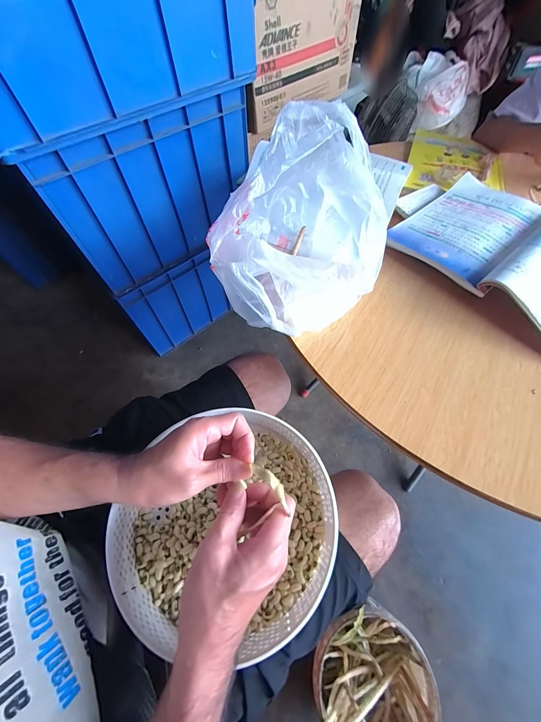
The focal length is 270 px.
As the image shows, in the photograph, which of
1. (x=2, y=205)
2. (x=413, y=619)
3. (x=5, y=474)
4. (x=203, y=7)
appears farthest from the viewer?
(x=2, y=205)

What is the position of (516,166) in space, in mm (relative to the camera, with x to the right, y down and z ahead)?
(674, -534, 754)

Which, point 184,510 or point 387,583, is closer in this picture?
point 184,510

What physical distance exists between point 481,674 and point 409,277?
856mm

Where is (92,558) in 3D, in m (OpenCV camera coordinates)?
(-0.205, 0.227, 0.317)

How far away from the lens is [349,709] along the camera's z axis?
47.7 centimetres

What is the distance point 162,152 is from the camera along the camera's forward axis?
566 millimetres

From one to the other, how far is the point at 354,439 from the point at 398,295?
0.527 meters

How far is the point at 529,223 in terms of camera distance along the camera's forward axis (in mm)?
472

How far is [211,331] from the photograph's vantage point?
104.2 cm

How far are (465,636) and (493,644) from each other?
6.0 centimetres

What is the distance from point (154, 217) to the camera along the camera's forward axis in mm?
664

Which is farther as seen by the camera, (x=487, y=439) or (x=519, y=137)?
(x=519, y=137)

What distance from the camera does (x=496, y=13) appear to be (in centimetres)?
109.3

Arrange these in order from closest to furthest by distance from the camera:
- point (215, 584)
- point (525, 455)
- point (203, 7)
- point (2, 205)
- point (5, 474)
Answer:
point (215, 584)
point (5, 474)
point (525, 455)
point (203, 7)
point (2, 205)

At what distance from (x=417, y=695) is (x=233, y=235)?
867 millimetres

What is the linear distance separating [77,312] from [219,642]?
1.209 metres

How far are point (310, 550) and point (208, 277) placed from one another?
77.6cm

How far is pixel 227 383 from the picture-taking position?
1.391 ft

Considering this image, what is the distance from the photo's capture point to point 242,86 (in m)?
0.568

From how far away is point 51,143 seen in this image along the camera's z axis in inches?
16.69

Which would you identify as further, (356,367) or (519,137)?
(519,137)

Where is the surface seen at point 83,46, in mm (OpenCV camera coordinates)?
(-384, -644, 563)
